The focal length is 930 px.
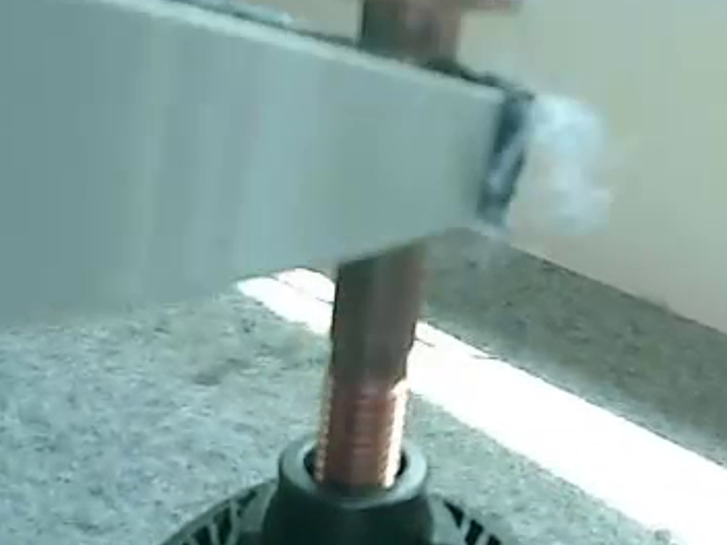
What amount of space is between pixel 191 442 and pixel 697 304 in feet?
0.93

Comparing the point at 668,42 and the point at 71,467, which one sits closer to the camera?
the point at 71,467

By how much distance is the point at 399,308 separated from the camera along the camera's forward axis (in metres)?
0.10

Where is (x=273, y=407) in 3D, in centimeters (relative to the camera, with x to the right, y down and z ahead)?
(-3.6, 5.4, 37.3)

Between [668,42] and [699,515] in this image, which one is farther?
[668,42]

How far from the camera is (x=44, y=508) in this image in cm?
30.8

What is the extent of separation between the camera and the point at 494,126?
0.10 m

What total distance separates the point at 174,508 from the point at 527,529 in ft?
0.41

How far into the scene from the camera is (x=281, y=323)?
43.4 centimetres

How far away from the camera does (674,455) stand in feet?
1.23

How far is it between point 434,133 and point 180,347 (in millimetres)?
334

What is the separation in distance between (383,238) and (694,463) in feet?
1.07

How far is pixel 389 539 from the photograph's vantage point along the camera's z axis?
0.11 metres

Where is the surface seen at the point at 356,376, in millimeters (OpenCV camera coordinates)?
(-1, 12, 104)

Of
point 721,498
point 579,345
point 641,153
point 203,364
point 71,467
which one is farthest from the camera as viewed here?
point 641,153

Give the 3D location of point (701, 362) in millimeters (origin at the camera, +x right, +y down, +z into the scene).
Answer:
(165, 44, 448)

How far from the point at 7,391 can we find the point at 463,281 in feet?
0.77

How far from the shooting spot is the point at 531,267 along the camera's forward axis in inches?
20.56

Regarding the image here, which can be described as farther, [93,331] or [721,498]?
[93,331]

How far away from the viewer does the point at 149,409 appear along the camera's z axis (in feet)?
1.19

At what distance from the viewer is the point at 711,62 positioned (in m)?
0.45

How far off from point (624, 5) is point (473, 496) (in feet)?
0.89

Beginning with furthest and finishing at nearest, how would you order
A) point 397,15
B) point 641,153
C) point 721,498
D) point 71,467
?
point 641,153, point 721,498, point 71,467, point 397,15
